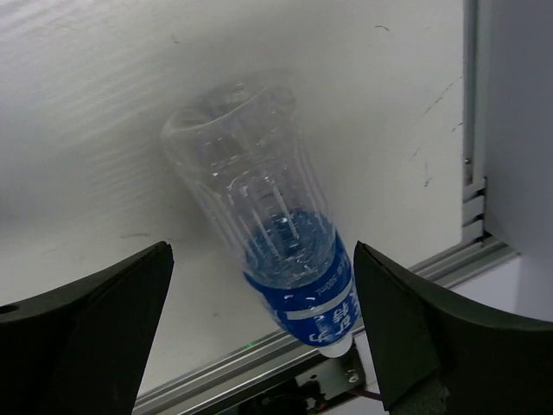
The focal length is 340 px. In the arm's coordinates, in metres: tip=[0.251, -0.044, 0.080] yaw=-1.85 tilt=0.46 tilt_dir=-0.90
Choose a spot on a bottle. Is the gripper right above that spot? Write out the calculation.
Bottle: pixel (233, 144)
Going straight down, the gripper lands at: (235, 186)
Gap right in the image ~ 0.001 m
Gap up in the image ~ 0.026 m
Image right, in the arm's axes = (cos(yaw), sin(yaw)) = (cos(-1.85), sin(-1.85)) = (-0.276, -0.961)
Image up, in the arm's axes = (-sin(yaw), cos(yaw)) = (0.961, -0.276)
Move = gap right * image right + gap up * image up = 0.001 * (-0.276, -0.961) + 0.026 * (0.961, -0.276) = (0.025, -0.008) m
New position = tip + move = (0.251, -0.044) + (0.025, -0.008) = (0.276, -0.052) m
Length of the move = sqrt(0.025**2 + (-0.008)**2) = 0.026 m
Lined up (within 0.02 m)? 0.026 >= 0.02, so no
